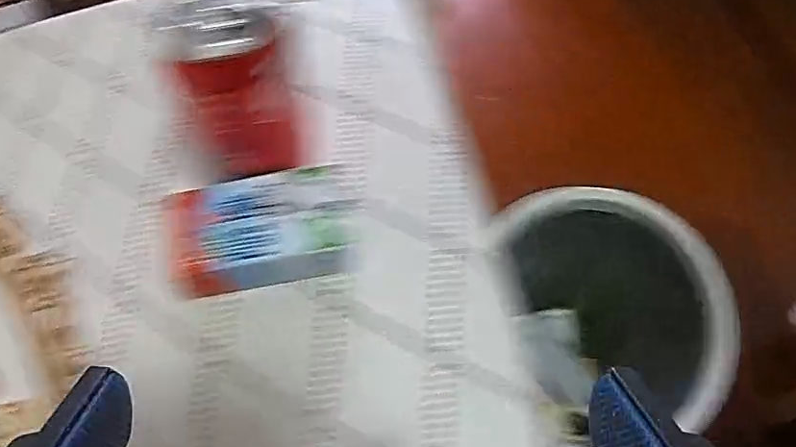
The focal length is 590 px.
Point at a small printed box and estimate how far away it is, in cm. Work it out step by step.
Position in the image: (285, 224)
Opposite edges: (169, 246), (350, 215)
Apparent size = √((350 − 169)² + (246 − 215)²) = 184 px
Real size ≈ 9.2 cm
Distance = focal length × real size ÷ apparent size = 590 × 9.2 ÷ 184 = 29.5 cm
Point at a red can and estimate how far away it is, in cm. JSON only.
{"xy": [226, 42], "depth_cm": 24.5}
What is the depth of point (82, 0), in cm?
111.1
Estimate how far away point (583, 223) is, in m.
0.534
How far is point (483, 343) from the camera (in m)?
0.286
